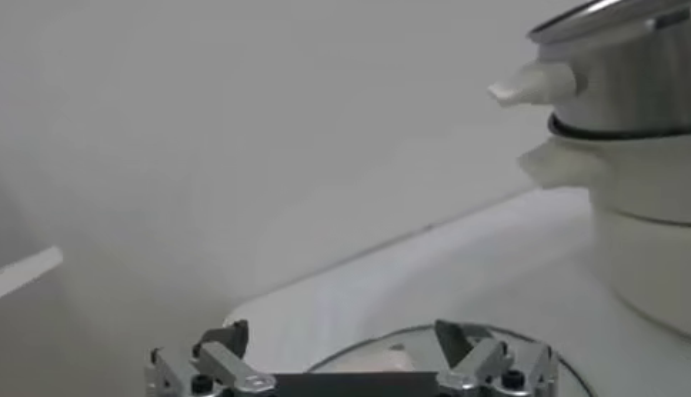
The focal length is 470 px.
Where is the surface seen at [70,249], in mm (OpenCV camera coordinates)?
(-437, 80, 715)

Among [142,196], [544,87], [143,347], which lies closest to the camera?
[544,87]

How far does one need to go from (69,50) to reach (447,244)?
592mm

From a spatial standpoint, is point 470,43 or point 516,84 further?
point 470,43

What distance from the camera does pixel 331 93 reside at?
664 mm

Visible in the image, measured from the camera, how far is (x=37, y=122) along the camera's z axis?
668 millimetres

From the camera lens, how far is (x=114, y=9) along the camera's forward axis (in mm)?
636

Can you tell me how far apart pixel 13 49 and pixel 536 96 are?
27.49 inches

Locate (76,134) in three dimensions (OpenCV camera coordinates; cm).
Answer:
(-39.9, -9.4, 67.3)

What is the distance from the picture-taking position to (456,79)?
66.1 centimetres

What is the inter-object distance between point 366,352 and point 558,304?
17.8 cm

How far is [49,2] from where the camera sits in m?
0.632

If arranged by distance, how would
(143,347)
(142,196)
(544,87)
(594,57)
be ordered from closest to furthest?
1. (594,57)
2. (544,87)
3. (142,196)
4. (143,347)

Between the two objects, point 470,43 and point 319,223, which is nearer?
point 470,43

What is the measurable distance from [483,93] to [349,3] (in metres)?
0.220

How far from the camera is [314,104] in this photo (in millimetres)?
667

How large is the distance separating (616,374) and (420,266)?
0.298 m

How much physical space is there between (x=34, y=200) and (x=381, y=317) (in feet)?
1.861

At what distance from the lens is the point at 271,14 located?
640 millimetres

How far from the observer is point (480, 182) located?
2.277 ft

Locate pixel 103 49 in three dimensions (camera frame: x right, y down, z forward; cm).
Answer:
(-34.1, -21.0, 64.7)

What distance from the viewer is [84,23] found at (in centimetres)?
63.9

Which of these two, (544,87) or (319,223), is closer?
(544,87)
